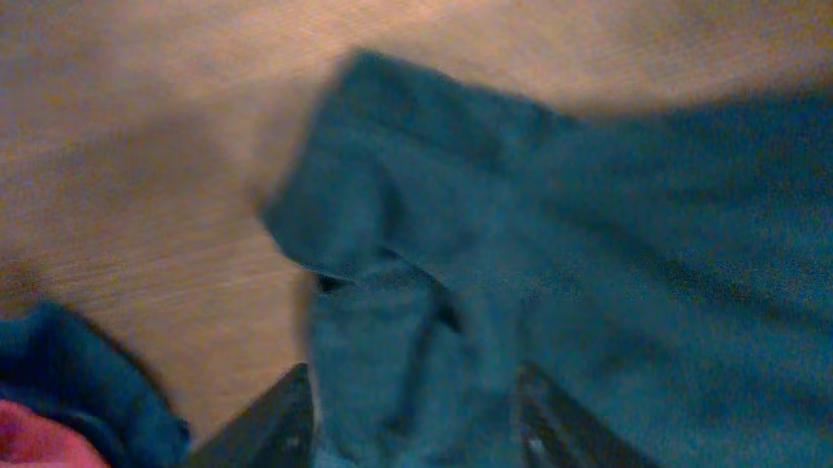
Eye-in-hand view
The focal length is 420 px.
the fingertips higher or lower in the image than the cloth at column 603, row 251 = lower
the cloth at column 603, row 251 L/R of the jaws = right
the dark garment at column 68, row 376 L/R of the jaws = left
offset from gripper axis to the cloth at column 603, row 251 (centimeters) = 8.7 right, 2.2 down
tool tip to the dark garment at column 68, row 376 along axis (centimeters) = 8.6
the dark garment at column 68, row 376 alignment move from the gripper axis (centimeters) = 17.5 left, 8.4 down
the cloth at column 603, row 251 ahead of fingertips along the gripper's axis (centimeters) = 10.3
